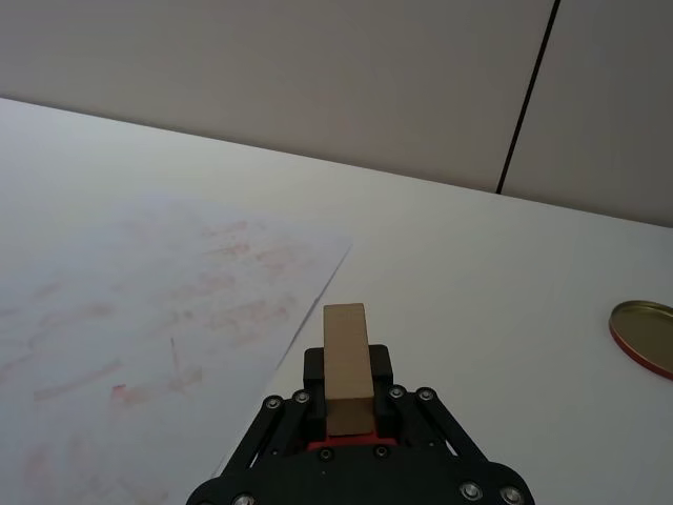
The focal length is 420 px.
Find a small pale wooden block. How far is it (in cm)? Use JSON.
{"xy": [346, 363], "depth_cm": 15.9}
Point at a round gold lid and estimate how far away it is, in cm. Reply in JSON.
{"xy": [643, 335], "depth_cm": 27.6}
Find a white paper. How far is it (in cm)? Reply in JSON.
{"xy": [136, 285], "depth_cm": 29.5}
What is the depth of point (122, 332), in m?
0.261
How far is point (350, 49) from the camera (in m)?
0.394
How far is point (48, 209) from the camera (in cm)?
36.6
